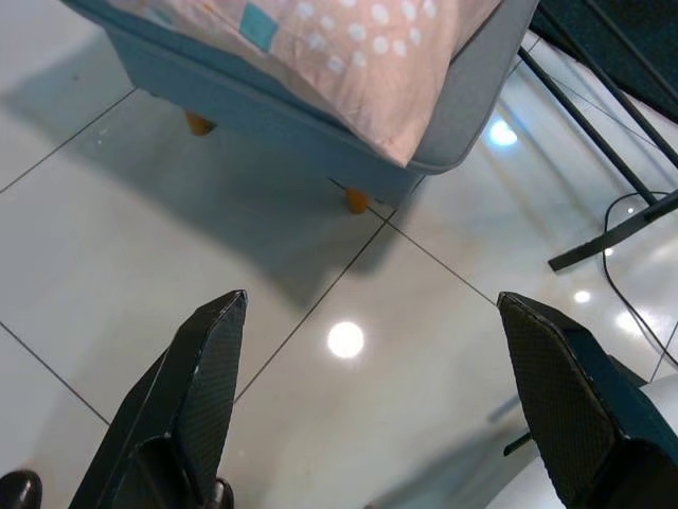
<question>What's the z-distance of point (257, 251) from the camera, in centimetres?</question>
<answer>84.8 centimetres</answer>
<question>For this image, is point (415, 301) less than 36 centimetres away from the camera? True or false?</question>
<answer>false</answer>
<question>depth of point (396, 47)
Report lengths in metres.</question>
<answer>0.396 metres</answer>
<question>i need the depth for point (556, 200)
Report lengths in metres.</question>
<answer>0.961 metres</answer>
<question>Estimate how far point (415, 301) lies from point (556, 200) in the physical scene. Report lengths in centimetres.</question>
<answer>41.3 centimetres</answer>
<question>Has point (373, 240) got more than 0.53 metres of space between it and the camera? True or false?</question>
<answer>true</answer>
